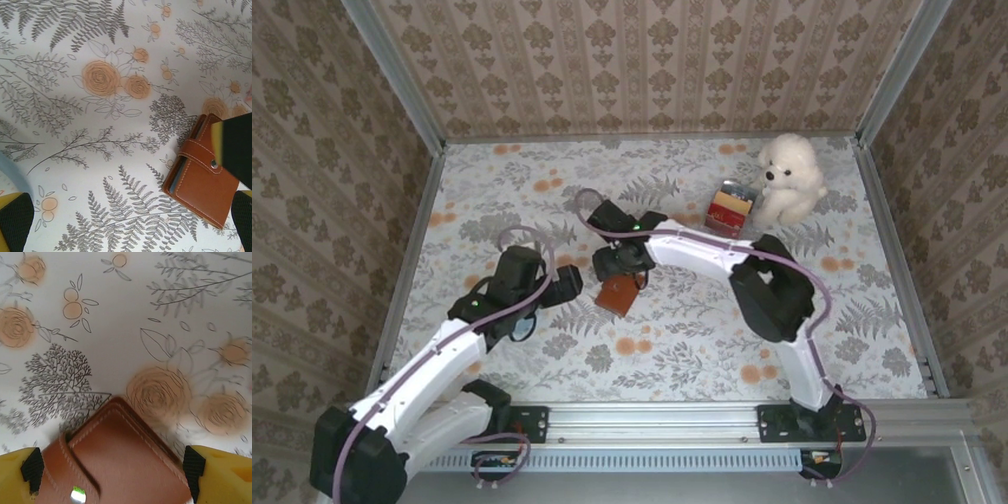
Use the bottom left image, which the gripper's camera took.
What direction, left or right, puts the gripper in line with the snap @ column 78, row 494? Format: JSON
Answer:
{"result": "left"}
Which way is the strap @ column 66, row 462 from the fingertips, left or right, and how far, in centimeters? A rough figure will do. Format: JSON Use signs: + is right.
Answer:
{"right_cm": -3}
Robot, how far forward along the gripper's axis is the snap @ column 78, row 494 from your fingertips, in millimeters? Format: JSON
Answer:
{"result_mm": 9}
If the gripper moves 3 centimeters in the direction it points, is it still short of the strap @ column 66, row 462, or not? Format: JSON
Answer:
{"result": false}
